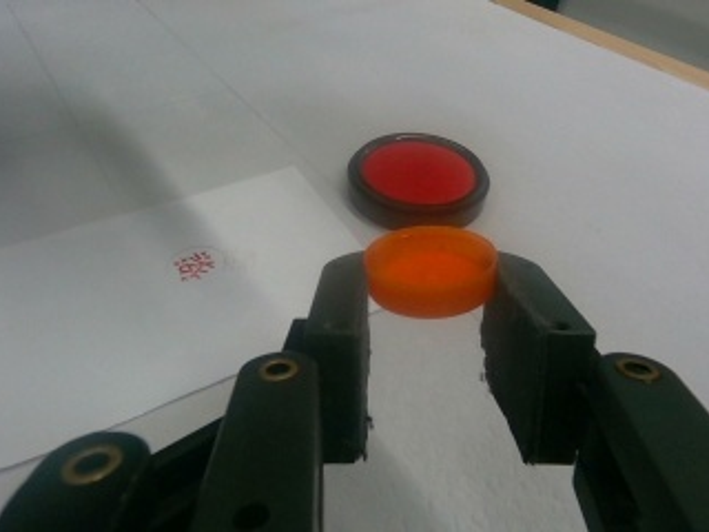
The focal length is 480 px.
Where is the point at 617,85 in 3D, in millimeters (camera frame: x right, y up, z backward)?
(191, 132, -337)

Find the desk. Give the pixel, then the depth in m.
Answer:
[690, 209], 0.235 m

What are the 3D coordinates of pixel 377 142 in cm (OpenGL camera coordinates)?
(1.2, 6.3, -24.8)

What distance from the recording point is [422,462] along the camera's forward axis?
0.145m

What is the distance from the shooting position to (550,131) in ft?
0.943

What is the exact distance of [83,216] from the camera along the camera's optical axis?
0.734 ft

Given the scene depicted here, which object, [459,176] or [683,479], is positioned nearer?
[683,479]

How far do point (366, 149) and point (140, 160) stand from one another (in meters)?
0.117

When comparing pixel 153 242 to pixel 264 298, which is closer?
pixel 264 298

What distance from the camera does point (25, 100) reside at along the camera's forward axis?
0.296 metres

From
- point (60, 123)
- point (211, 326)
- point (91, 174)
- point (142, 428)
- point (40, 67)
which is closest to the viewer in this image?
point (142, 428)

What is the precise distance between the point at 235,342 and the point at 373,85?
21.8cm

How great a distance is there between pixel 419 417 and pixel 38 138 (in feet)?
0.821

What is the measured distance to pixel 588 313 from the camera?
18.6 centimetres

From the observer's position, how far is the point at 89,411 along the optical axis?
0.156m

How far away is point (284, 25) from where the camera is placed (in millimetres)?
396

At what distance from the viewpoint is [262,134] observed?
0.906ft

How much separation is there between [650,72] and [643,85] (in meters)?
0.029
